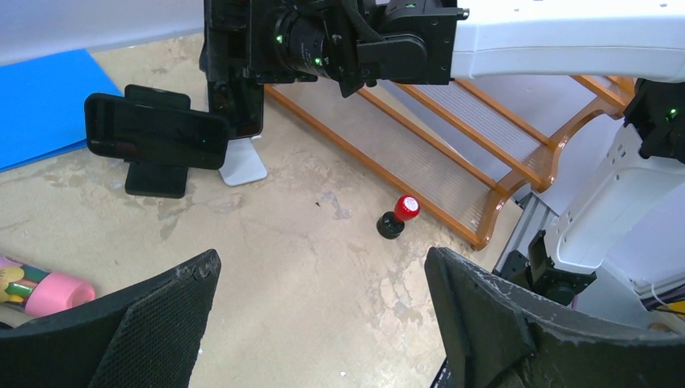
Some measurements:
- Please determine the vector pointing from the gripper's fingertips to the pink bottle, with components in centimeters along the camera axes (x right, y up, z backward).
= (-26.9, -6.1, -16.2)
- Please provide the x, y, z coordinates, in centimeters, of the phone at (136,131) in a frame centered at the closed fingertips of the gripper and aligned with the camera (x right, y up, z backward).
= (-23.4, 10.1, -24.7)
